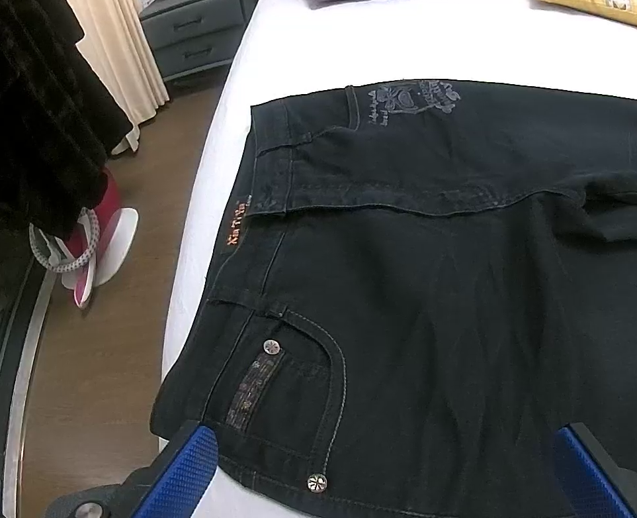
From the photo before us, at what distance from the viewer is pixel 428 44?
1.942ft

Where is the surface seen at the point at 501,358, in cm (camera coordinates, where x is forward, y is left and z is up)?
(22.8, -11.2, -6.0)

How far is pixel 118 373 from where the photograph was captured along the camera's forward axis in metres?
0.966

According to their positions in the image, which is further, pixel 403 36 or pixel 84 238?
pixel 84 238

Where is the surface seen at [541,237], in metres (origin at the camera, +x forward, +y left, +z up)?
(0.261, -0.158, 0.020)

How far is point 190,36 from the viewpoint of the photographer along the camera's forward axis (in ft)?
5.044

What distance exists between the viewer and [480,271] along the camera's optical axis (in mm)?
267

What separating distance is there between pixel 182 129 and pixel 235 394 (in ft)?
5.311

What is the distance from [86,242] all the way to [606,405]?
46.31 inches

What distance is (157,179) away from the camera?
142.8cm

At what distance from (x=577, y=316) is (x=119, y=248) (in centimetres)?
125.8

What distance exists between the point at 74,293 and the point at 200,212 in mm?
967

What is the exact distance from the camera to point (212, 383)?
23.9 cm

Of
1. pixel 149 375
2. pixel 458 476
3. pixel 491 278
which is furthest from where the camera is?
pixel 149 375

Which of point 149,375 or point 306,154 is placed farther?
point 149,375

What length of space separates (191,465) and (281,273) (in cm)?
20.2

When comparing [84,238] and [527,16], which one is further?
[84,238]

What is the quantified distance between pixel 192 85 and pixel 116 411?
4.894 ft

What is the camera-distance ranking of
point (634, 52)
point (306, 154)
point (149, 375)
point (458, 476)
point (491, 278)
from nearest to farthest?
point (458, 476) → point (491, 278) → point (306, 154) → point (634, 52) → point (149, 375)

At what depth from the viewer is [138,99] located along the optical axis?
59.53 inches

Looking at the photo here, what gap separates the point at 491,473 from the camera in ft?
0.607

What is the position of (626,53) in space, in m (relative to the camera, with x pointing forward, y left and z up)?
(0.570, -0.582, 0.451)

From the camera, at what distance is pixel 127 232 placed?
123.6cm
